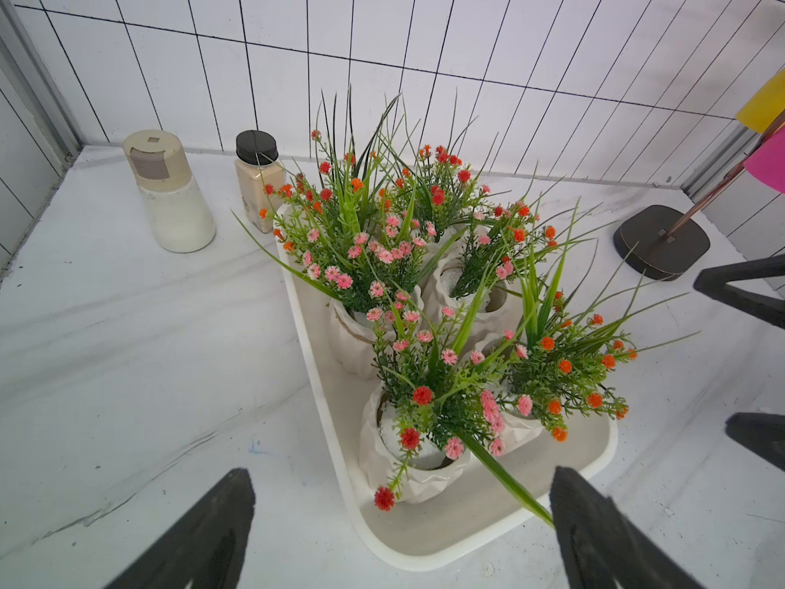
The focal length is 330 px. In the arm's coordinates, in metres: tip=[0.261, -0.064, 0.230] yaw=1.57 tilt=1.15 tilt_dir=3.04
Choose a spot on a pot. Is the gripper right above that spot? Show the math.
Pot: pixel (423, 483)
Spot straight below the gripper: (338, 540)
Error right in the picture ≈ 0.051 m
Error up in the picture ≈ 0.028 m
Picture right, in the arm's axes = (cos(yaw), sin(yaw)) = (cos(1.57), sin(1.57)) = (0.001, 1.000)
Picture up, in the arm's axes = (-sin(yaw), cos(yaw)) = (-1.000, 0.001)
Move = error right × picture right + error up × picture up = 0.051 × (0.001, 1.000) + 0.028 × (-1.000, 0.001) = (-0.028, 0.051) m
New position = tip + move = (0.261, -0.064) + (-0.028, 0.051) = (0.233, -0.013) m
Distance to move = √((-0.028)² + 0.051²) = 0.058 m
Lined up (within 0.02 m)? 0.058 ≥ 0.02, so no
